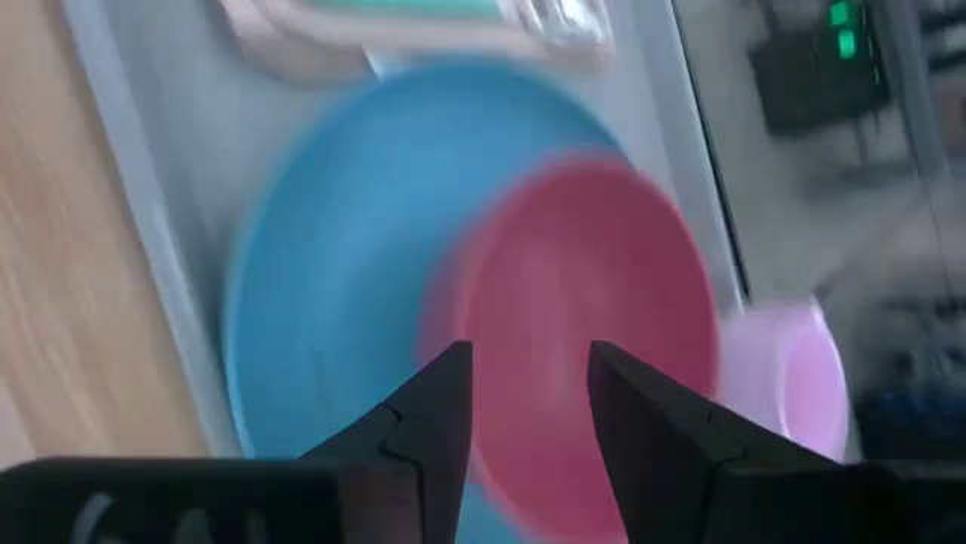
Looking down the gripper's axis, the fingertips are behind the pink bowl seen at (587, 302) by 13 centimetres.
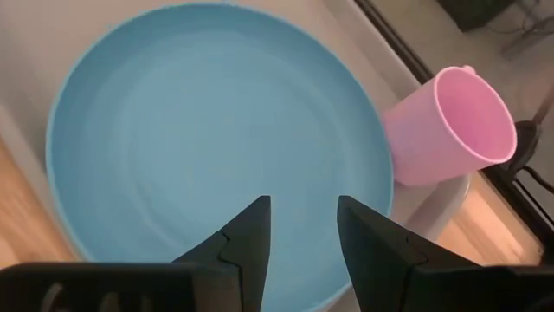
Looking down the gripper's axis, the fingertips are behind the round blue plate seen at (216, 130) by 13 centimetres.
